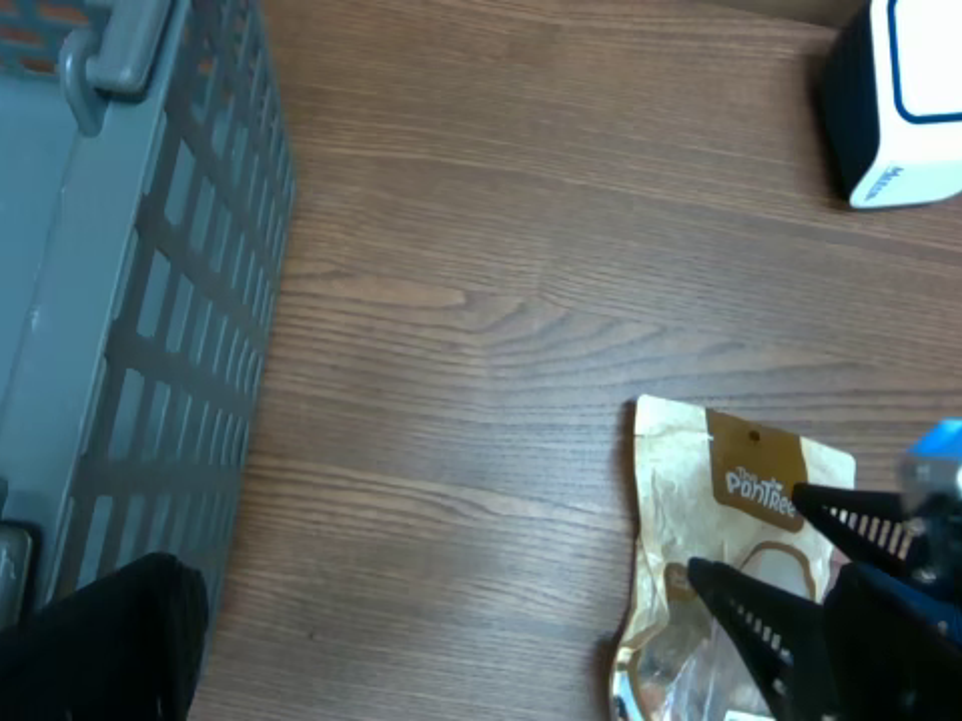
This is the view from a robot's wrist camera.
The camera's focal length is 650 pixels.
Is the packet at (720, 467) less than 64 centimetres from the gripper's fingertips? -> Yep.
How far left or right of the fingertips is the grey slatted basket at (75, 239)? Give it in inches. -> Left 4.1 inches.
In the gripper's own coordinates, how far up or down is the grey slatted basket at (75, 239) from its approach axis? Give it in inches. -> Up 1.2 inches.
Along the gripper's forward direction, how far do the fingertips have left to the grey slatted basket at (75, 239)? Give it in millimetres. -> Approximately 81 millimetres.
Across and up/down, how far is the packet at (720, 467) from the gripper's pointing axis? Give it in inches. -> Right 4.9 inches, down 5.9 inches.
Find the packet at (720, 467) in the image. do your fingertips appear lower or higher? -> Lower.
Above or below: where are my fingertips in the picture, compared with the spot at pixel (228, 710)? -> Above.
